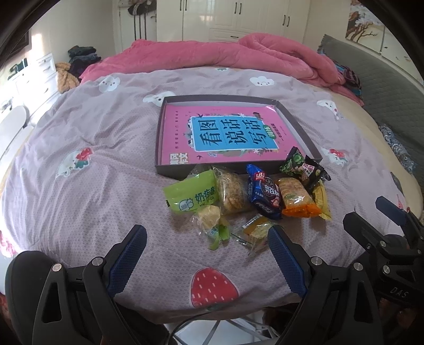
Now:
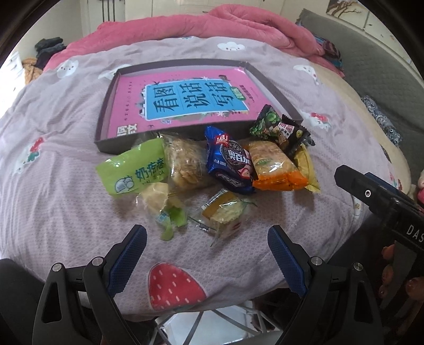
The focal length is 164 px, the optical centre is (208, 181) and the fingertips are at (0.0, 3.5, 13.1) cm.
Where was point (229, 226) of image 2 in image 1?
[262, 241]
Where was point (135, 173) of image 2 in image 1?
[195, 196]
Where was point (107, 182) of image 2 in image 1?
[173, 201]
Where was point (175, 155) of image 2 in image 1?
[225, 186]
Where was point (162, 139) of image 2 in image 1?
[214, 172]
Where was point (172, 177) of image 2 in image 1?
[223, 203]
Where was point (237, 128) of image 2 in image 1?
[269, 165]
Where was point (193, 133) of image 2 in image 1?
[235, 168]
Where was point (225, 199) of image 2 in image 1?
[260, 221]
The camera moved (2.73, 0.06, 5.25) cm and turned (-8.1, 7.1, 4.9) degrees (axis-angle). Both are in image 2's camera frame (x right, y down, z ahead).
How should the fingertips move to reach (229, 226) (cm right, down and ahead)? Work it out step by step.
Match in image 1: (262, 241)
Lens distortion: too large to triangulate
Estimated depth ~ 14.1 cm
Right of the camera ~ 1.9 cm
Down from the camera ~ 4.0 cm
From the fingertips = (right, down, depth) - fingertips = (1.9, 4.0, 14.1) - (0.0, 3.5, 13.1) = (1.9, 0.5, 1.0) cm
Would the fingertips close on that exact spot? maybe
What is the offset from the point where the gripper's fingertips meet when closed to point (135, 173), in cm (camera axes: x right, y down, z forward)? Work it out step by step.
Match in image 1: (195, 196)
Lens distortion: too large to triangulate
Estimated depth ~ 13.8 cm
Right of the camera ~ -6.6 cm
Down from the camera ~ -0.8 cm
From the fingertips = (right, down, depth) - fingertips = (-6.6, -0.8, 13.8) - (0.0, 3.5, 13.1) = (-6.6, -4.3, 0.7) cm
Would the fingertips close on that exact spot? no
